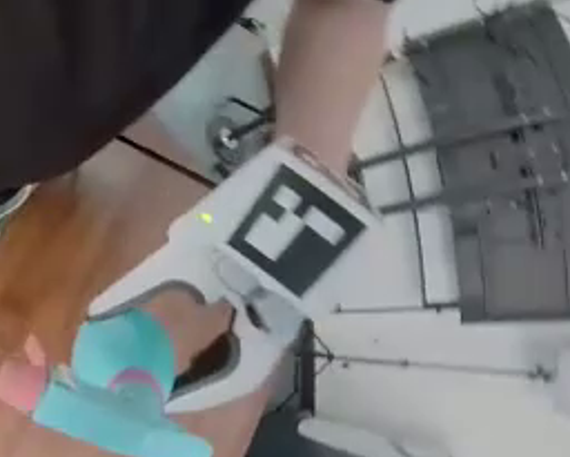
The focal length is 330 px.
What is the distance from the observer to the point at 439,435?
144.3 cm

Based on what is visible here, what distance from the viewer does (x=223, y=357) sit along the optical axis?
22.8 centimetres

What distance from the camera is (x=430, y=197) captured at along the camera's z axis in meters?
1.39

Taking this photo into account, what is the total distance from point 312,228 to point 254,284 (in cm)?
5.5

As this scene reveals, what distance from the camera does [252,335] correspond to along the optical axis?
0.21 meters

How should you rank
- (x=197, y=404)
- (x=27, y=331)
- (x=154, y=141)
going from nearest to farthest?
(x=197, y=404) < (x=27, y=331) < (x=154, y=141)

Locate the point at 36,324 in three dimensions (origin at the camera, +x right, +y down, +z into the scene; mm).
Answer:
(-285, 106, 310)

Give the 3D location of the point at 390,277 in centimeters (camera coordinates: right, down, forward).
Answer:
(48.7, 20.9, 163.6)

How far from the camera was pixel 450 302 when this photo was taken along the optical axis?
1481 mm

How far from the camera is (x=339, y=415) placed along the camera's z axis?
1.73 metres

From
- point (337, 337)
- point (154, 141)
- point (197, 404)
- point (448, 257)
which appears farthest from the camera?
point (337, 337)

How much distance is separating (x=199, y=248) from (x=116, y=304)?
70 millimetres

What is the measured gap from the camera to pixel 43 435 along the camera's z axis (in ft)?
0.91

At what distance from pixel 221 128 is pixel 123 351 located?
180.9 cm

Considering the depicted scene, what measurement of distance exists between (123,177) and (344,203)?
0.41m

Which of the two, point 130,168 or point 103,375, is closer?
point 103,375

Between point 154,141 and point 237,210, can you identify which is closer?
point 237,210

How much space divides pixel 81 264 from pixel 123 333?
9.61 inches

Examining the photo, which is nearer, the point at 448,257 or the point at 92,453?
the point at 92,453

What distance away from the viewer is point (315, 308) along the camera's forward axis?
18.0cm

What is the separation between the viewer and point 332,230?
0.17m

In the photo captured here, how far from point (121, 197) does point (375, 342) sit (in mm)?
1485

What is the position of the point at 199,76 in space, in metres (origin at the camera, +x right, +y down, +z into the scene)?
(-0.451, -0.920, 1.987)
